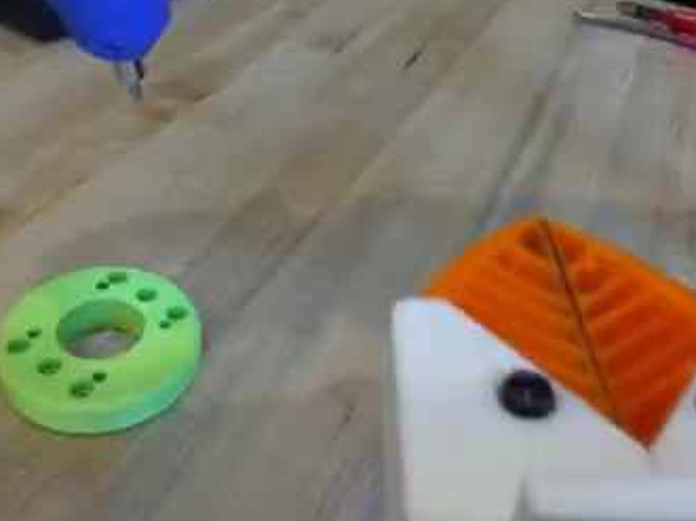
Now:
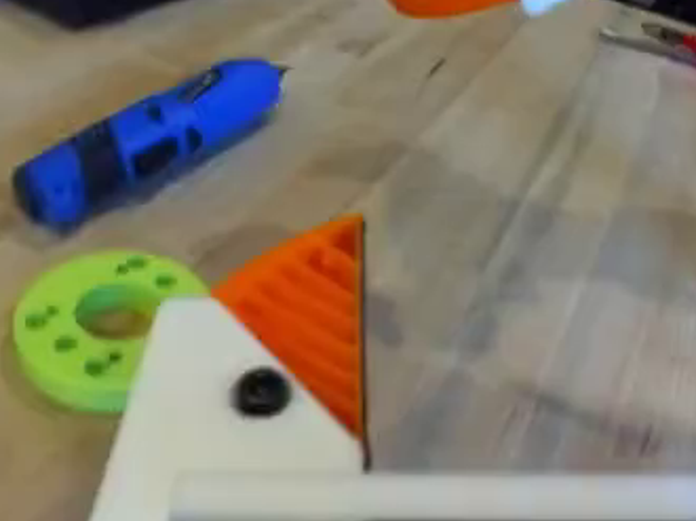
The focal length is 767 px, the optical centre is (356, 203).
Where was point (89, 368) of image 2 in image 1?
[74, 389]
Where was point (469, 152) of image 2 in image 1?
[450, 144]
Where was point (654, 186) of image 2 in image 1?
[637, 167]
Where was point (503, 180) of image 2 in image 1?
[485, 169]
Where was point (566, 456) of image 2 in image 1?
hidden
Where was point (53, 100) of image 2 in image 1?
[28, 115]
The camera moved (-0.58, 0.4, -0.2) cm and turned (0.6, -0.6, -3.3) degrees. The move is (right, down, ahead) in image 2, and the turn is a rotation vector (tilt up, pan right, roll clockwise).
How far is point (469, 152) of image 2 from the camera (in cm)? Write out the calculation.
Same point in image 1: (450, 144)
Lens distortion: small
Without the rotation = (450, 144) rotated by (-0.6, 0.6, 3.3) degrees = (461, 158)
Shift in x = 461 − 469 = -8 px, too small to triangulate
Estimated depth ≈ 56.7 cm
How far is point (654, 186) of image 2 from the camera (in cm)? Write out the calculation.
Same point in image 1: (637, 167)
Lens distortion: small
Without the rotation = (637, 167) rotated by (-0.6, 0.6, 3.3) degrees = (647, 191)
Shift in x = 647 − 654 = -7 px, too small to triangulate
Estimated depth ≈ 57.5 cm
